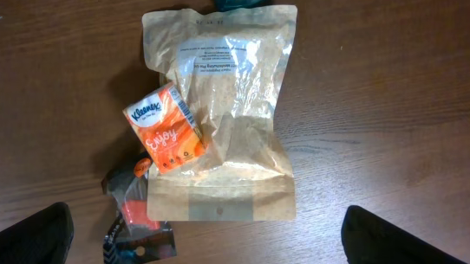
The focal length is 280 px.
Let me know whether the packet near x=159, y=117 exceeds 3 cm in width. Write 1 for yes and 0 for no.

1

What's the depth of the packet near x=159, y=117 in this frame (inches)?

10 in

